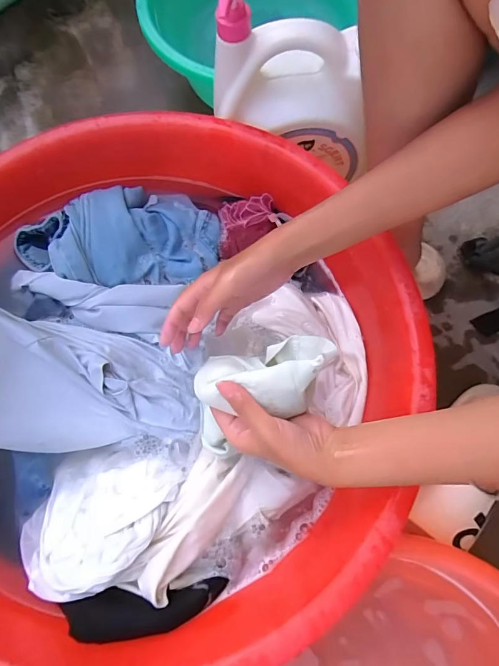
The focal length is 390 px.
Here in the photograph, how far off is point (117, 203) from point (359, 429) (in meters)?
0.380

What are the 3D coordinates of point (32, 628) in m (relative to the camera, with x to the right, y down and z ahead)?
(-0.193, 0.261, 0.355)

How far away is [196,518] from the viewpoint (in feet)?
1.289

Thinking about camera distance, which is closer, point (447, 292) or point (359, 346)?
point (359, 346)

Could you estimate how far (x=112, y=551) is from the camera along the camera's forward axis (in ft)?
1.185

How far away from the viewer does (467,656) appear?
16.76 inches

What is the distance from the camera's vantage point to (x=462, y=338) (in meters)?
0.575

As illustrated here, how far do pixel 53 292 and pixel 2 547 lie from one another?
267 millimetres

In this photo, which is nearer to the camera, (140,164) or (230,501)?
(230,501)

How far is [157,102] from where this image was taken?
719mm

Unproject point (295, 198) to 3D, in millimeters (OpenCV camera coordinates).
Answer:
(57, -167, 482)

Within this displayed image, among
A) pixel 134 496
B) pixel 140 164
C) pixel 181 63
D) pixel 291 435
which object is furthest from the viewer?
pixel 181 63

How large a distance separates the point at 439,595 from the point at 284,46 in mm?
613

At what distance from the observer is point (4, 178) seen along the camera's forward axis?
0.455 metres

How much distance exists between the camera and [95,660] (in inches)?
13.46

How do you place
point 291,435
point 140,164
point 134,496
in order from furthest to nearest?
1. point 140,164
2. point 134,496
3. point 291,435

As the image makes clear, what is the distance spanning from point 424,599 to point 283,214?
465 millimetres

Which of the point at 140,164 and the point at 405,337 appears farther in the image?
the point at 140,164

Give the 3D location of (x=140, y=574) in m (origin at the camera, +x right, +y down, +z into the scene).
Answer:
(-0.102, 0.225, 0.375)

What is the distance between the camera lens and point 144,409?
16.82 inches

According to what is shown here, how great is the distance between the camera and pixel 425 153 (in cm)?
30.8

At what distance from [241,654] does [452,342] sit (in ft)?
1.513

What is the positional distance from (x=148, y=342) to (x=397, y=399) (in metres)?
0.276
